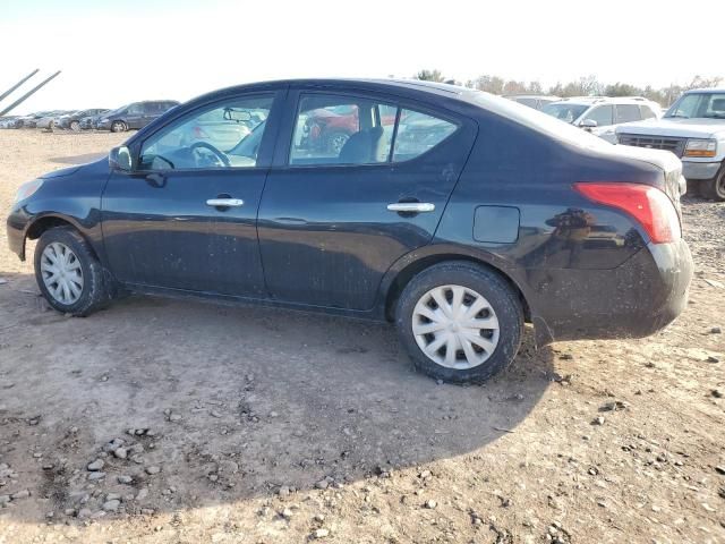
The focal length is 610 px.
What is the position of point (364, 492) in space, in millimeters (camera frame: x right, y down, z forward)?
(7, 965, 2680)

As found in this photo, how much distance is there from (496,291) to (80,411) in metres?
2.35

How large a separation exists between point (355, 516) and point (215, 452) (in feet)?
2.66

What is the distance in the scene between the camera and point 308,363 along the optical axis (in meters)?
3.92

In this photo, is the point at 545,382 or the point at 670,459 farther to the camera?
the point at 545,382

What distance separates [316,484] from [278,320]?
2.05 metres

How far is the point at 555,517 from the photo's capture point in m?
2.51

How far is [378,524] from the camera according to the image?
2490mm

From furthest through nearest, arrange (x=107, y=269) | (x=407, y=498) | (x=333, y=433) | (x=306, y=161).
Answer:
(x=107, y=269) > (x=306, y=161) > (x=333, y=433) > (x=407, y=498)

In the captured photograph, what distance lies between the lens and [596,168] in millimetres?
3174

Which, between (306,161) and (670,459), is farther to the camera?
(306,161)

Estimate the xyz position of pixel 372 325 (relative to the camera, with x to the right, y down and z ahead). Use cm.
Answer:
(7, 40, 457)

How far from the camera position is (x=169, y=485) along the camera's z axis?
2719 mm

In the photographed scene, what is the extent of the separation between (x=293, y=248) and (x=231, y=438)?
1.24 m

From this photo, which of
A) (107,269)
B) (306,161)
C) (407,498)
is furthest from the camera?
(107,269)

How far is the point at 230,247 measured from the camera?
13.0ft

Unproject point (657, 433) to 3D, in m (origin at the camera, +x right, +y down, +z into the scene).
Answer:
(1.50, 0.82, 3.11)

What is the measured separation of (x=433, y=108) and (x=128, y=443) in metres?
2.44

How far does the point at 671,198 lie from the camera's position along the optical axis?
129 inches

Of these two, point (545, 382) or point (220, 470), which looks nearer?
point (220, 470)

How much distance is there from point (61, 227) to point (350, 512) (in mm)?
3353

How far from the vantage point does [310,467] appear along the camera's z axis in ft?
9.34

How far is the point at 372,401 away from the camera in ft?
11.2
